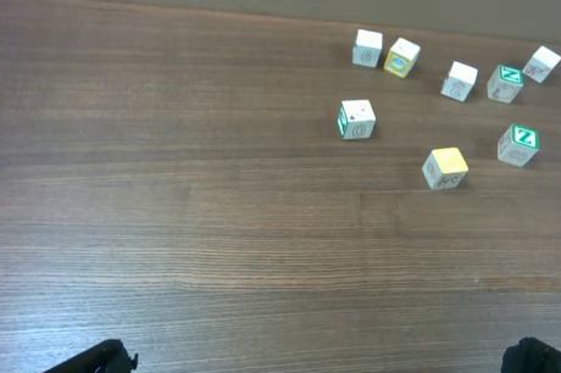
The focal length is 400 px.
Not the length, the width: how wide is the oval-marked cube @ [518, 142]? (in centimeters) 4.2 cm, roughly.
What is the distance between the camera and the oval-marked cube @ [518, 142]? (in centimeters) The camera is 42.3 cm from the oval-marked cube @ [518, 142].
